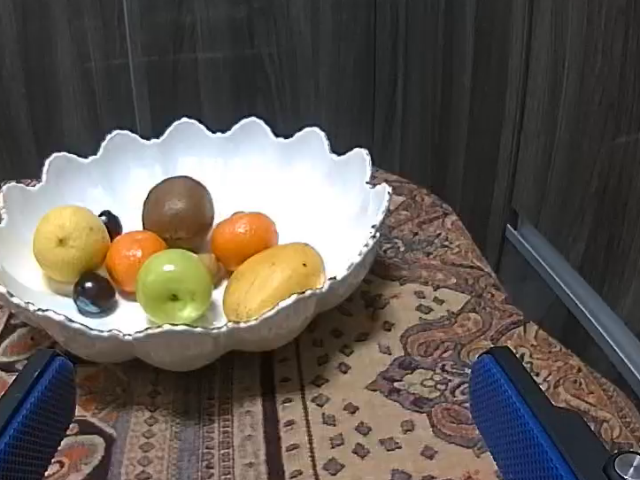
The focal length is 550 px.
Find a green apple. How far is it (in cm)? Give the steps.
Pixel: (172, 284)
Edge pixels: (136, 286), (212, 286)
Span in the image = 212 - 136 = 76 px
Real span ≈ 4.6 cm
Distance = focal length · real span / span in the image = 550 · 4.6 / 76 = 33.3 cm
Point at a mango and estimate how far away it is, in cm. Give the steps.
Pixel: (280, 272)
Edge pixels: (222, 302), (319, 254)
Span in the image = √((319 - 222)² + (302 - 254)²) = 108 px
Real span ≈ 6.6 cm
Distance = focal length · real span / span in the image = 550 · 6.6 / 108 = 33.6 cm
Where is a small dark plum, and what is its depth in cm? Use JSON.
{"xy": [93, 292], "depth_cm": 34.1}
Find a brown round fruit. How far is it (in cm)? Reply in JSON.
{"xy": [176, 212], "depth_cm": 38.9}
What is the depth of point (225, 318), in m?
0.341
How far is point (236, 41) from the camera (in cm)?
83.4
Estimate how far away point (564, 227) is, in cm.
45.8
